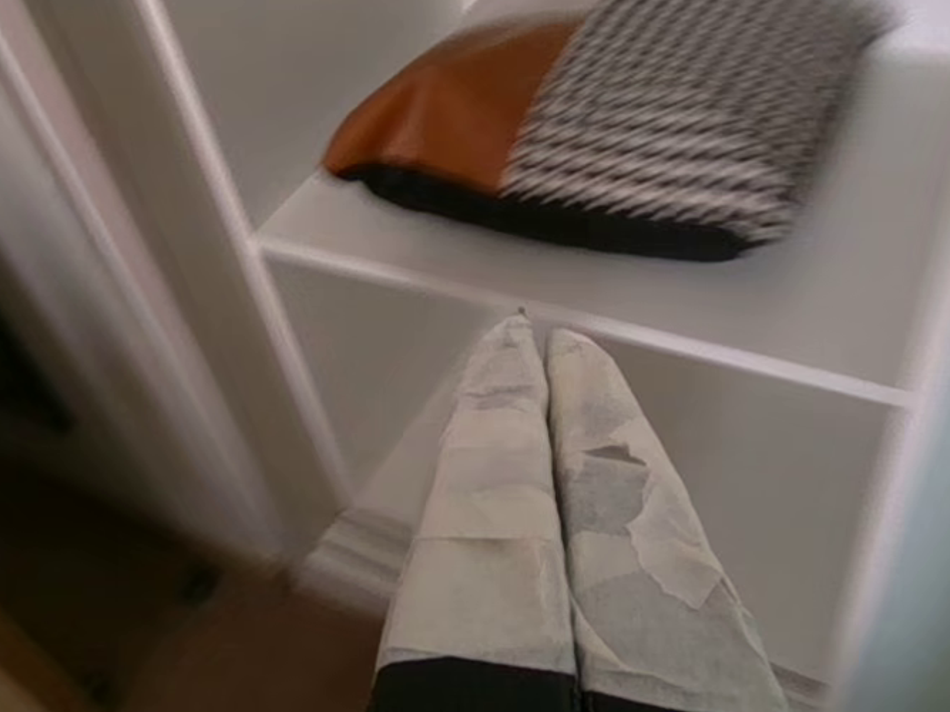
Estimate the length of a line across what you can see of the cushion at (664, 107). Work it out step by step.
Real size ≈ 35.0 cm
Edge pixels: (412, 64), (829, 136)
Size in the image = √((829 − 412)² + (136 − 64)²) = 423 px
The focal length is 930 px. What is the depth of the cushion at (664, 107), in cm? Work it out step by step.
Distance = focal length × real size ÷ size in the image = 930 × 35.0 ÷ 423 = 77.0 cm
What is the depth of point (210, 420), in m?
0.94
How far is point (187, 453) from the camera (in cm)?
102.8
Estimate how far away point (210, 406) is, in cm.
93.5
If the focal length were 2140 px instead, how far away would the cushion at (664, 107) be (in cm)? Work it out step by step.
Distance = focal length × real size ÷ size in the image = 2140 × 35.0 ÷ 423 = 177.1 cm
